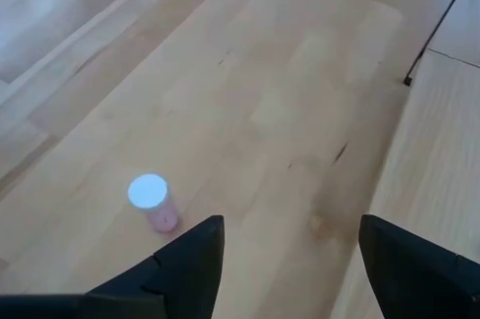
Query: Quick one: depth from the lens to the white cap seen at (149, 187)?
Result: From the lens, the white cap seen at (149, 187) is about 22.3 cm away.
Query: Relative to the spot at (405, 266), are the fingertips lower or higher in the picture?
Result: The fingertips are higher in the picture.
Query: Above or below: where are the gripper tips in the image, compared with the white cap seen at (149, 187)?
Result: The gripper tips appear below the white cap seen at (149, 187) in the image.
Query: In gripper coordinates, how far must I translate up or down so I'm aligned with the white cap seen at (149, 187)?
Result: In gripper coordinates, the vertical correction needed to align with the white cap seen at (149, 187) is 2.7 cm down.
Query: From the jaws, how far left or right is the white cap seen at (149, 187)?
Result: Laterally, the white cap seen at (149, 187) lies away from the gripper tips by 8.8 cm left.
